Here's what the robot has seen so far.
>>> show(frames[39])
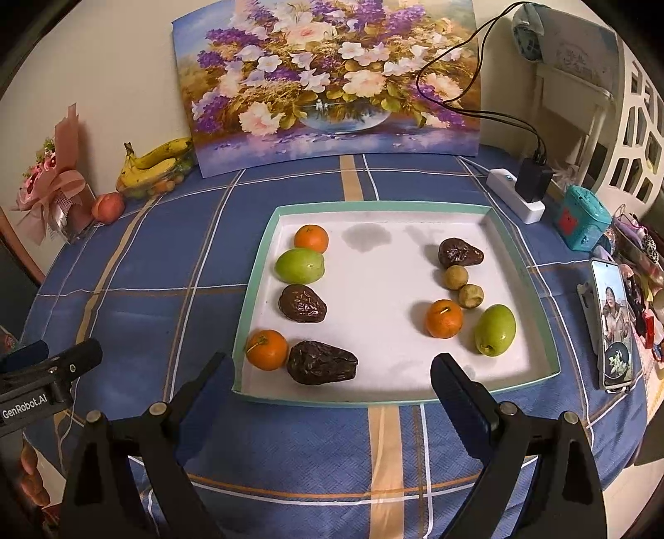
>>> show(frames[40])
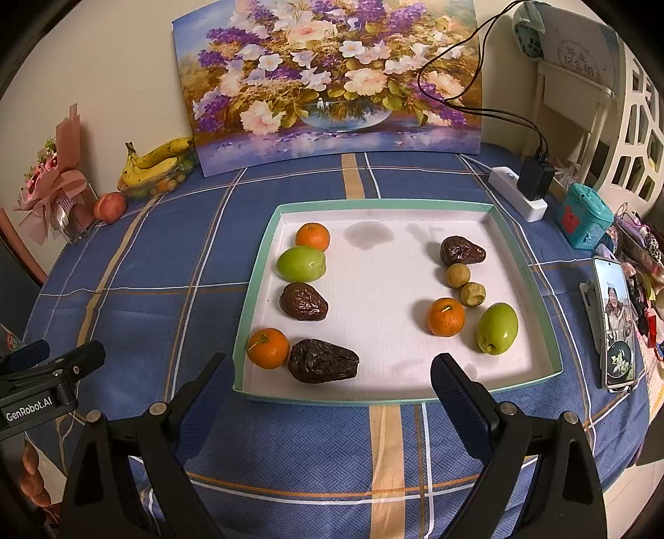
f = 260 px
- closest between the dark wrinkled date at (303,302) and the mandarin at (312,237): The dark wrinkled date
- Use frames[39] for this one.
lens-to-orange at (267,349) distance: 0.195 meters
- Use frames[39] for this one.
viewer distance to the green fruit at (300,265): 0.241 meters
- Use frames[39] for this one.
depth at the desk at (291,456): 0.167 meters
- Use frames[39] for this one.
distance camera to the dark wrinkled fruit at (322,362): 0.187 meters
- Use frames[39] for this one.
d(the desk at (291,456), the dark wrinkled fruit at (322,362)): 0.084 meters
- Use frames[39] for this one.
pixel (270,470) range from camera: 0.159 meters
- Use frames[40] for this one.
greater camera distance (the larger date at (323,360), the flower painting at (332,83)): The flower painting
